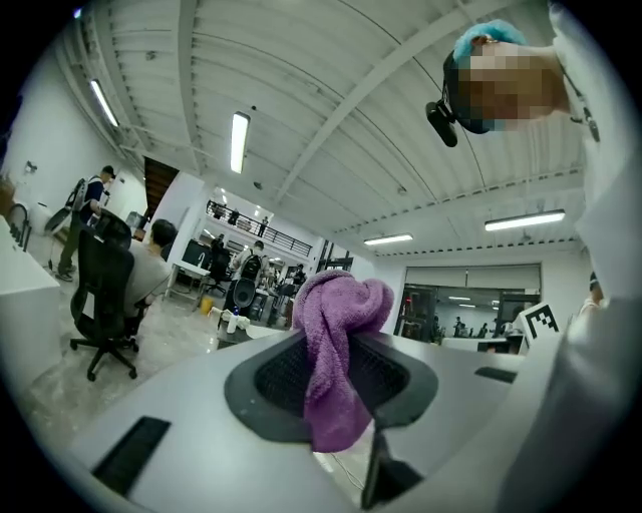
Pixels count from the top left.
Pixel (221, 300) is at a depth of 9.6 feet.
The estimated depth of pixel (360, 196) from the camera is 8.2 feet.
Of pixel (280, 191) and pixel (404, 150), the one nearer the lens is pixel (404, 150).
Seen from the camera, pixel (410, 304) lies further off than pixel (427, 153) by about 8.5 feet.
